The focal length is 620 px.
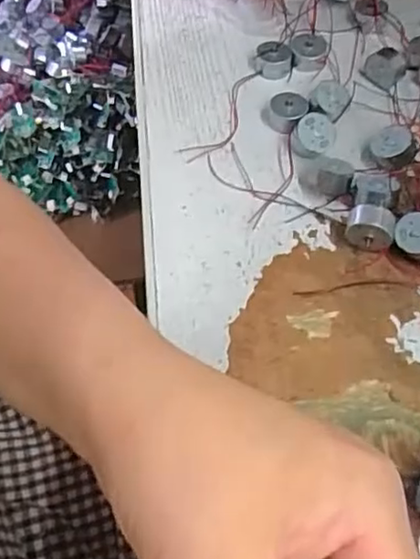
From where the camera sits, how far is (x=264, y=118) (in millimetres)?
372

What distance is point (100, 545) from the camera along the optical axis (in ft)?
1.450

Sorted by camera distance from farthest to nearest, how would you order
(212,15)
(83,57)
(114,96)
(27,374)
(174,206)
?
(83,57)
(114,96)
(212,15)
(174,206)
(27,374)

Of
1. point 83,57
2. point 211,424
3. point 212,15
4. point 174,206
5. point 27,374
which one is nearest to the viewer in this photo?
point 211,424

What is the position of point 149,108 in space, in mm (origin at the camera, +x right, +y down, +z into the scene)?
(-38, -109, 382)

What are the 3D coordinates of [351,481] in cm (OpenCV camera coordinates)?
(3.8, 5.3, 17.0)

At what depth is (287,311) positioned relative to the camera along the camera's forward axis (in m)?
0.307

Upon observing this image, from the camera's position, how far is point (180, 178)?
348mm

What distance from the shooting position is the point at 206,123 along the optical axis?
371 millimetres

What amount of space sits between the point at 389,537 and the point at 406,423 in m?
0.116

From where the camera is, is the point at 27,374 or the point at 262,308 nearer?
the point at 27,374

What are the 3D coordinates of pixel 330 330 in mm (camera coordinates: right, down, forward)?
(59, 24, 301)

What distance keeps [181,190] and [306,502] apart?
21.0 centimetres

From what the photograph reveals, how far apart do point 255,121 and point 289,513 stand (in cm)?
25.9

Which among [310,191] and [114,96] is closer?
[310,191]

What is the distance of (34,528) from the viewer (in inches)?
17.02

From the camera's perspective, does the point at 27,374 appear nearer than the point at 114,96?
Yes

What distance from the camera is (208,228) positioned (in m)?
0.332

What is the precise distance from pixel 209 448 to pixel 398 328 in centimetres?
16.1

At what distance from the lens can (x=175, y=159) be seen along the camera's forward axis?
13.92 inches

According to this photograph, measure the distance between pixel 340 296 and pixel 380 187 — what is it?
0.064 meters

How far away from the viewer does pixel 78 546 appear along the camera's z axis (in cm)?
43.8

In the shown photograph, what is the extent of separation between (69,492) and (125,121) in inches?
11.89
